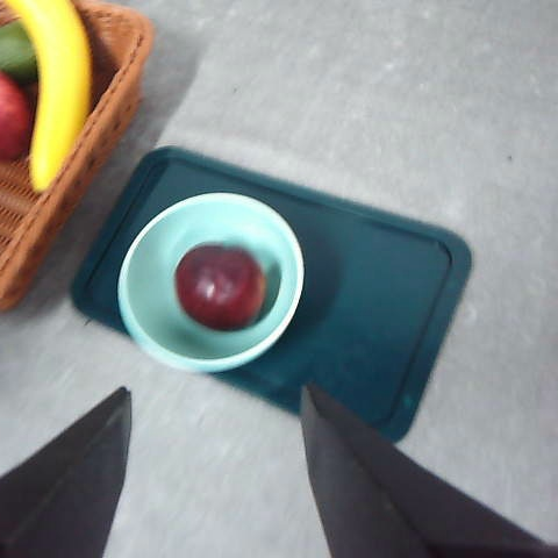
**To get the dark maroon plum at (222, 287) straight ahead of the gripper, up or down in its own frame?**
down

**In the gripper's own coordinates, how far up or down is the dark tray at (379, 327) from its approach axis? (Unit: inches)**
down by 3.5

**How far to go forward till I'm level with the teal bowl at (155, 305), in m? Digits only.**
0.232

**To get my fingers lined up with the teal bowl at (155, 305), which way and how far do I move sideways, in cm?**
left by 4.2

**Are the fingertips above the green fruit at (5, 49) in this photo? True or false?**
false

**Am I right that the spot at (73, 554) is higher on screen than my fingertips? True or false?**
false

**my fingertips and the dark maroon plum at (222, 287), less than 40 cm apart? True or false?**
true

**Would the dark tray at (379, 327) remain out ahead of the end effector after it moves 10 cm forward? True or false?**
true

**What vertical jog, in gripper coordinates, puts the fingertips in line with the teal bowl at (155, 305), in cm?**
down by 7.9

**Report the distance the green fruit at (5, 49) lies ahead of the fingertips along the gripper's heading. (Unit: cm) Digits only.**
37.3

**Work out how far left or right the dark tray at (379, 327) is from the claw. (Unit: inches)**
right by 4.4

